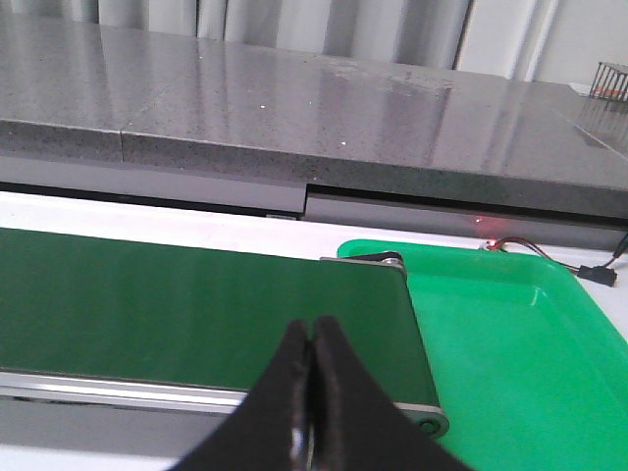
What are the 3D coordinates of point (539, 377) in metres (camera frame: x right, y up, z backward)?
(0.202, -0.136, -0.432)

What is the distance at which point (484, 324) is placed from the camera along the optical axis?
490 mm

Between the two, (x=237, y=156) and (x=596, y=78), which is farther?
(x=596, y=78)

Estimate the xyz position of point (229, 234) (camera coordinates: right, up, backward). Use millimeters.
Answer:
(-98, -12, -581)

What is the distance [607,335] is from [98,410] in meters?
0.430

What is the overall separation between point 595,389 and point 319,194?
1.169 ft

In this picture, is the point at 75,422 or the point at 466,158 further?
the point at 466,158

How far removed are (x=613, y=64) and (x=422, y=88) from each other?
0.529m

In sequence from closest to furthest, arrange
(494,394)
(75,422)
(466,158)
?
1. (75,422)
2. (494,394)
3. (466,158)

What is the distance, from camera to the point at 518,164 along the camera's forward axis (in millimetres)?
635

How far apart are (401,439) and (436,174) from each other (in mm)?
549

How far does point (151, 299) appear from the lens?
358mm

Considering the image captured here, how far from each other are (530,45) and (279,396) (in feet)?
4.094

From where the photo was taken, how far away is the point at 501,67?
45.51 inches

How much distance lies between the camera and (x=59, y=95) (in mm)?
643

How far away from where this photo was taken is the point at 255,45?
112.3cm

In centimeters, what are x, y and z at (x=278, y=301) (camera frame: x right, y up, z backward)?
(-2.5, -6.0, -37.5)

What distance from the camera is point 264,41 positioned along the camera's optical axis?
115.5 cm

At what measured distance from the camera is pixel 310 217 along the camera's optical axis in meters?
0.633

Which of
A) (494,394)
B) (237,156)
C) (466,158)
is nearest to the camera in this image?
(494,394)

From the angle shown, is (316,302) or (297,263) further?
(297,263)

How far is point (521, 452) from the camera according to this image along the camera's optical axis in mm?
361

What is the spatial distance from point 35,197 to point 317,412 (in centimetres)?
61.6
